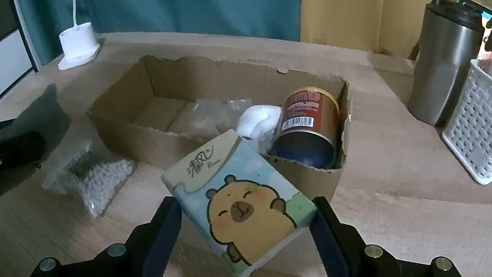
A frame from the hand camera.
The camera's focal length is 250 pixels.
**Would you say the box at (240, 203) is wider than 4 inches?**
No

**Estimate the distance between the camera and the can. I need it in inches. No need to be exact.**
About 8 inches

